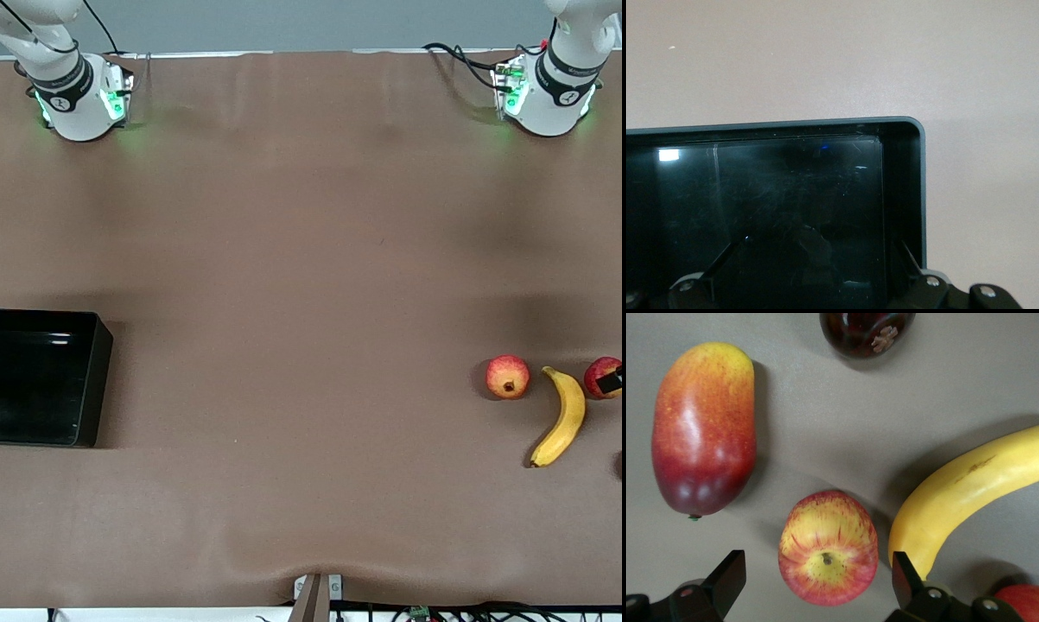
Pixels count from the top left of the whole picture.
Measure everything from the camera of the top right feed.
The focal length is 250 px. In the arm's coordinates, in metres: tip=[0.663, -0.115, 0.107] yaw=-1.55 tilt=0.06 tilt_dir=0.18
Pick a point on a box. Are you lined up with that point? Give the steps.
Box: pixel (820, 122)
Where the gripper would land: (824, 203)
Error right in the picture ≈ 0.002 m
Error up in the picture ≈ 0.081 m
Picture right, in the arm's axes = (cos(yaw), sin(yaw)) = (cos(-1.55), sin(-1.55)) = (0.021, -1.000)
Picture up, in the arm's axes = (-sin(yaw), cos(yaw)) = (1.000, 0.021)
Move = error right × picture right + error up × picture up = 0.002 × (0.021, -1.000) + 0.081 × (1.000, 0.021) = (0.081, 0.000) m
New position = tip + move = (0.663, -0.115) + (0.081, 0.000) = (0.744, -0.115) m
Distance to move = √(0.081² + 0.000²) = 0.081 m
Lined up (within 0.02 m)? 0.081 ≥ 0.02, so no
